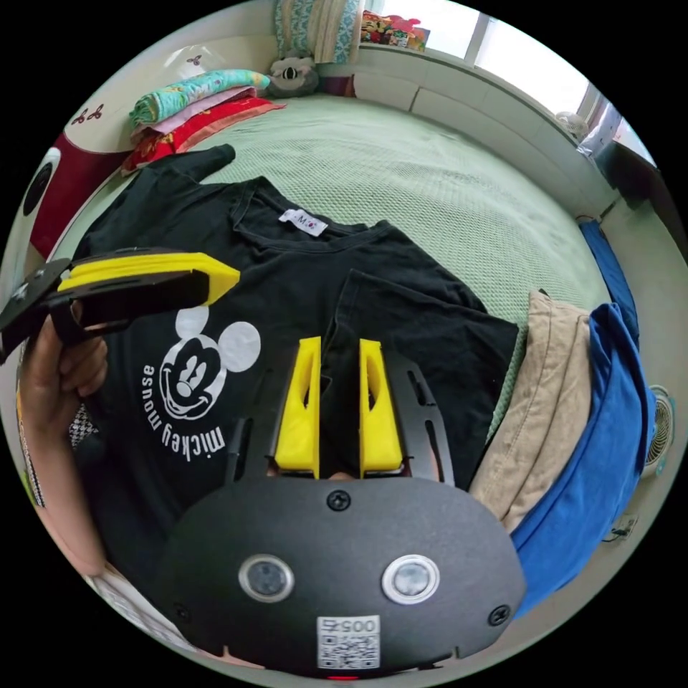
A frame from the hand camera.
point [498, 196] depth from viewpoint	308 millimeters
point [301, 323] depth	172 millimeters
point [498, 285] depth	203 millimeters
